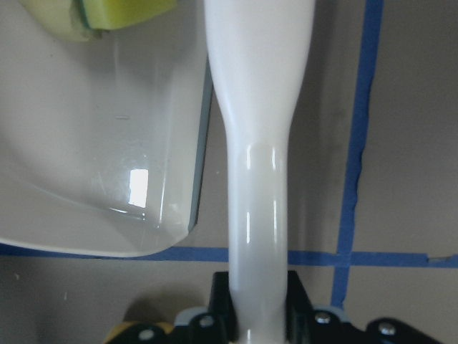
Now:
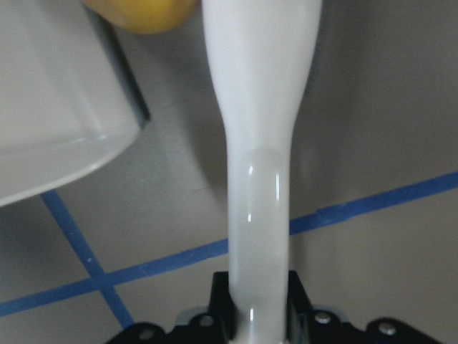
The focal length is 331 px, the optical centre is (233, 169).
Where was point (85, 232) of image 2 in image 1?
out of view
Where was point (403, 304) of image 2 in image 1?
out of view
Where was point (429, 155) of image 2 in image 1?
out of view
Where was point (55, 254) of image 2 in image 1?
out of view
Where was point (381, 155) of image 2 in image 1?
out of view
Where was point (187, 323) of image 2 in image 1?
on the gripper
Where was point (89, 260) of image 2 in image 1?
out of view
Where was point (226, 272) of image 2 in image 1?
on the gripper
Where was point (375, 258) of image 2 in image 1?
out of view
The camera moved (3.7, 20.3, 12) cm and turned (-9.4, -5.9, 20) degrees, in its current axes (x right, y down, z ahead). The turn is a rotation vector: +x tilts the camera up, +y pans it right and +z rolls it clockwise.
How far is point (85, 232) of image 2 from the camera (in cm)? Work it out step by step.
In image 1: out of view, so can't triangulate
Depth by eye: about 19.2 cm
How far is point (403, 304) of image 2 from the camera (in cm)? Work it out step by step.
In image 1: out of view, so can't triangulate
Depth by eye: about 20.9 cm
